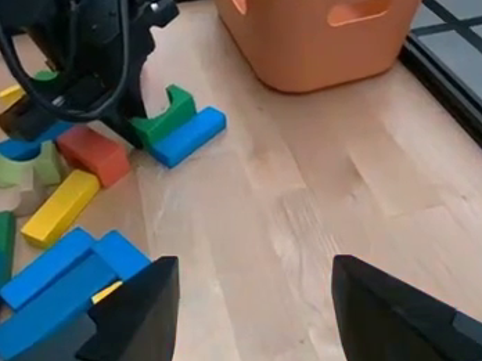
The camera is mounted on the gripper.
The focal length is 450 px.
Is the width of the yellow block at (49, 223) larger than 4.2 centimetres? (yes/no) no
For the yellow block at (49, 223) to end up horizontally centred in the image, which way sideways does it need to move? right
